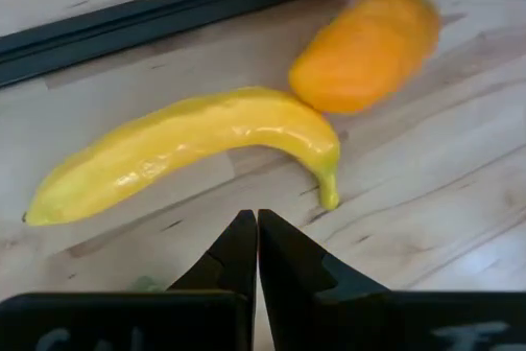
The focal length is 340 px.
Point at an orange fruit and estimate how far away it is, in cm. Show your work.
Position in the image: (368, 51)
Endpoints: (308, 103), (428, 0)
Apparent span = √((428 − 308)² + (103 − 0)²) = 158 px
Actual span ≈ 9.1 cm
Distance = focal length × actual span ÷ apparent span = 340 × 9.1 ÷ 158 = 19.6 cm
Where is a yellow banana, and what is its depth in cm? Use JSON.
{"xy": [208, 124], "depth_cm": 18.1}
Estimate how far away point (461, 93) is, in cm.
27.7
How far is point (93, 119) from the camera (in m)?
0.195
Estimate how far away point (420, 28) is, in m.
0.196
